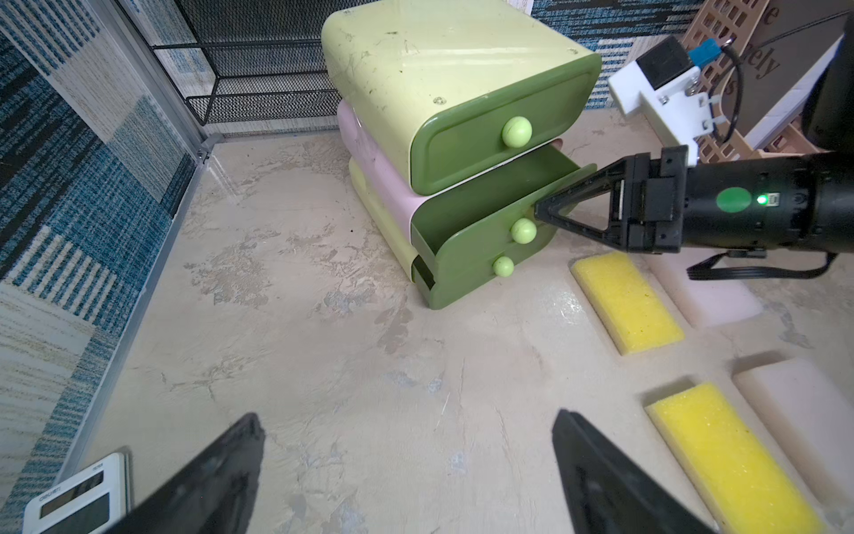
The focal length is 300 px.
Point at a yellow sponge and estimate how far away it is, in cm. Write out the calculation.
Position in the image: (638, 321)
Opposite edges: (600, 318), (651, 287)
Size in the image = sqrt((651 - 600)^2 + (318 - 287)^2) = 60 px
True size: about 7.3 cm
Distance from the camera = focal length * true size / size in the image = 300 * 7.3 / 60 = 36.5 cm
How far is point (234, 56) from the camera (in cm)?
52.2
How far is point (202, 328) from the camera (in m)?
0.374
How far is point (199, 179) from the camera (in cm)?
52.2
